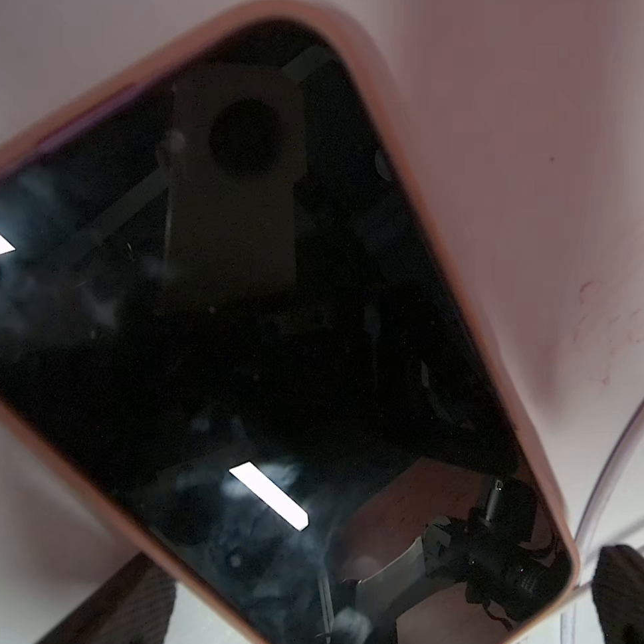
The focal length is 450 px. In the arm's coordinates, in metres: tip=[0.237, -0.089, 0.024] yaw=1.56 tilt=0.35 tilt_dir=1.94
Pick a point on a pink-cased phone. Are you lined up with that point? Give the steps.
Pink-cased phone: pixel (234, 333)
Going straight down, the gripper lands at: (373, 536)
Offset right in the image ≈ -0.025 m
Offset up in the image ≈ 0.049 m
Image right, in the arm's axes = (cos(yaw), sin(yaw)) = (cos(1.56), sin(1.56)) = (0.011, 1.000)
Image up, in the arm's axes = (-sin(yaw), cos(yaw)) = (-1.000, 0.011)
Move = offset right · image right + offset up · image up = -0.025 · (0.011, 1.000) + 0.049 · (-1.000, 0.011) = (-0.049, -0.024) m
Goal = tip + move = (0.237, -0.089) + (-0.049, -0.024) = (0.188, -0.113) m
Distance to move = √((-0.049)² + (-0.024)²) = 0.055 m
Lined up (within 0.02 m)? 0.055 ≥ 0.02, so no
